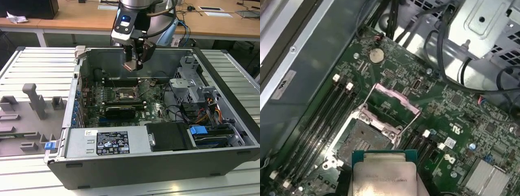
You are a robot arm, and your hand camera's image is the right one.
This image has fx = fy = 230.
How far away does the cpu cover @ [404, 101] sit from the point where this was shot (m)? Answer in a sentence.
The cpu cover @ [404, 101] sits 0.312 m from the camera.

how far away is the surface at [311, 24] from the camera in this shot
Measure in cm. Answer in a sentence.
The z-distance from the camera to the surface at [311, 24] is 16.1 cm.

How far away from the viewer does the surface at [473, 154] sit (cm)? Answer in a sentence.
The range from the camera to the surface at [473, 154] is 31.7 cm.

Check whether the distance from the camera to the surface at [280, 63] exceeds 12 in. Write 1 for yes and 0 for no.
0

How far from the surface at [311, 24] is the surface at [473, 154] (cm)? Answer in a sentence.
The actual distance between the surface at [473, 154] and the surface at [311, 24] is close to 26.2 cm.

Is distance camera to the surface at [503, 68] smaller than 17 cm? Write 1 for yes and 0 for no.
0

